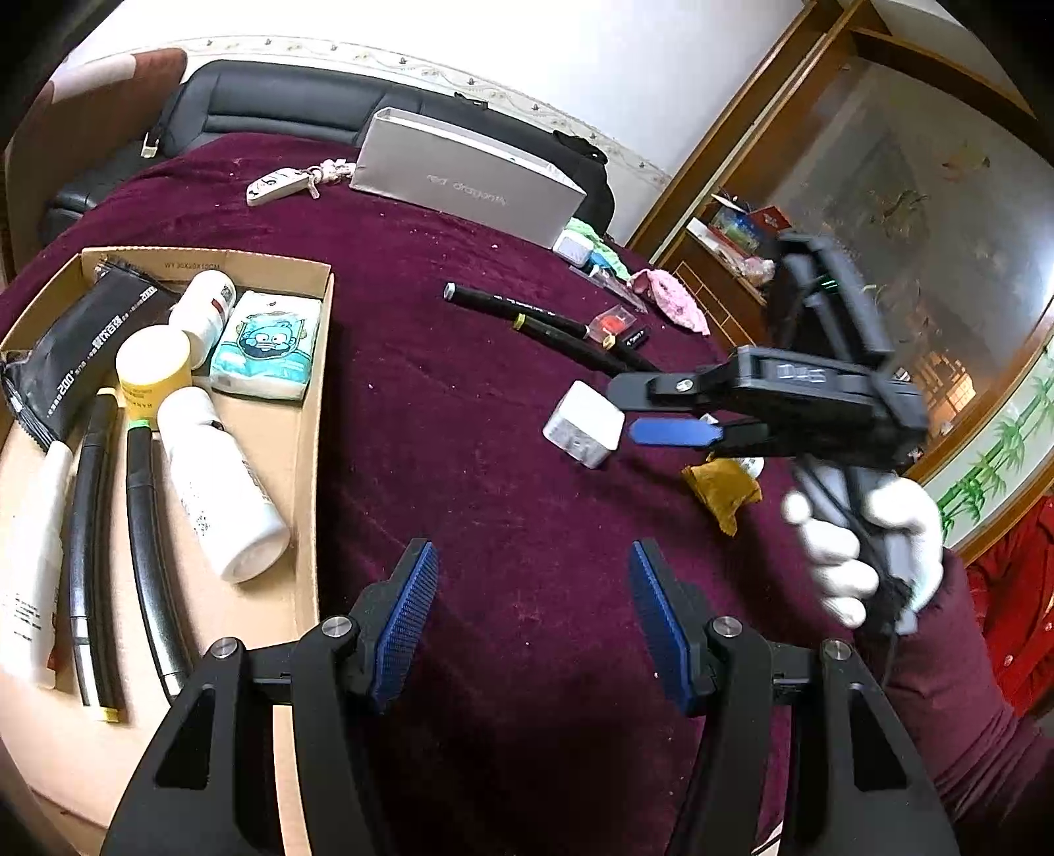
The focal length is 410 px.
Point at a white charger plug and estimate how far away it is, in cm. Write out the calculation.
Location: (583, 425)
Endpoints: (557, 405), (616, 448)
Apparent size = sqrt((616 - 557)**2 + (448 - 405)**2) = 73 px
Real size ~ 4.8 cm
Depth = focal length * real size / apparent size = 410 * 4.8 / 73 = 27.0 cm
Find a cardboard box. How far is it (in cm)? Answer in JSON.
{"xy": [323, 343], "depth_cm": 17.7}
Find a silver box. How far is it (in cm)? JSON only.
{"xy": [460, 177], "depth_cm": 40.6}
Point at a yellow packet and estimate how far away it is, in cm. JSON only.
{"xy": [721, 487], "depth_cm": 30.7}
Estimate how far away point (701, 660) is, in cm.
6.8
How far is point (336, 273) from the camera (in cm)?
27.5
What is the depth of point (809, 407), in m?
0.15
